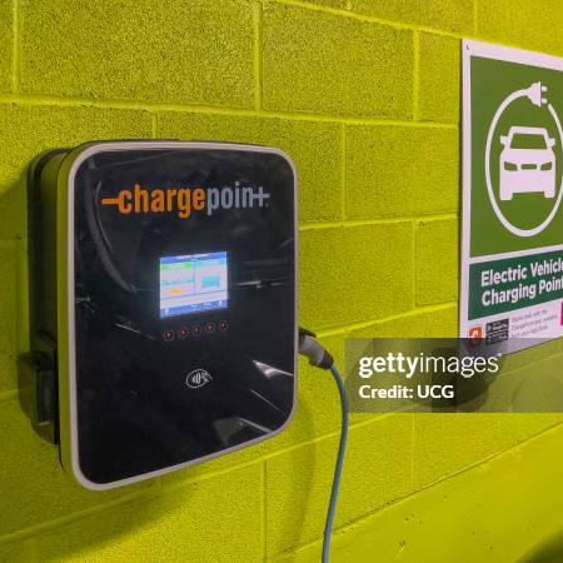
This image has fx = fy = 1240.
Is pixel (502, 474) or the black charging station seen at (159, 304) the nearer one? The black charging station seen at (159, 304)
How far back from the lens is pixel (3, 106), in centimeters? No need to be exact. 191 centimeters
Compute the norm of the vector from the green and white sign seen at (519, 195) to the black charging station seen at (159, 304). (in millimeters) 1332 millimeters
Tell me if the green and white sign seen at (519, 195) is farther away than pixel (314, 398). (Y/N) Y
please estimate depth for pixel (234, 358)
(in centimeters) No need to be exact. 197 centimeters
